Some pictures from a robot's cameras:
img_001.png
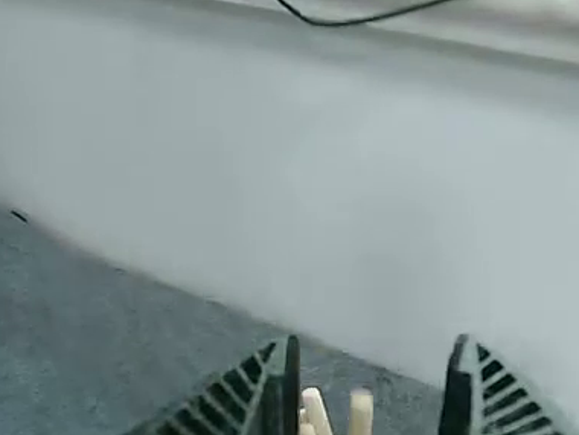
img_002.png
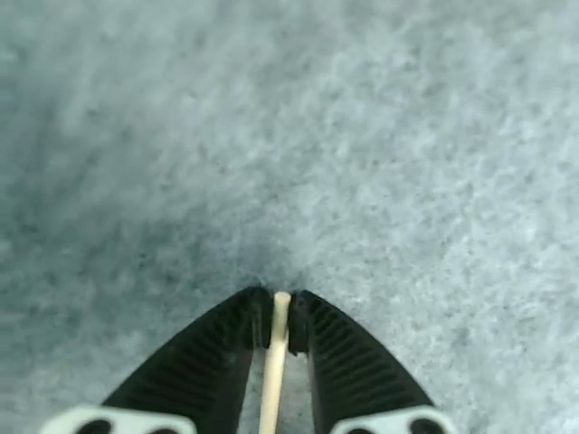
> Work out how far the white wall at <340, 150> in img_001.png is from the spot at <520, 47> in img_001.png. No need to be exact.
0.14 m.
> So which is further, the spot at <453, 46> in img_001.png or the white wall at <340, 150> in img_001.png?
The white wall at <340, 150> in img_001.png.
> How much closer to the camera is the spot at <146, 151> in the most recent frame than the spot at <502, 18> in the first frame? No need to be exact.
0.21 m.
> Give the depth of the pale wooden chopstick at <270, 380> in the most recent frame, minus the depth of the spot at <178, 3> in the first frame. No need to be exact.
-0.31 m.
